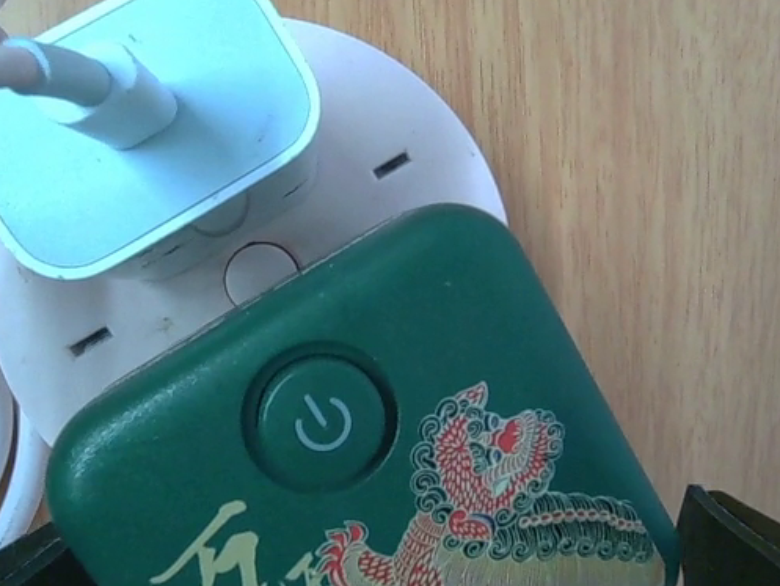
Please report the left/right offset of the white charger plug at (112, 192) from the gripper.
(A) 3.6 cm to the left
(B) 3.6 cm to the right
-> A
Fingertips to the socket strip at (397, 153): how far?
(A) 3.1 cm
(B) 6.9 cm
(C) 4.6 cm
-> B
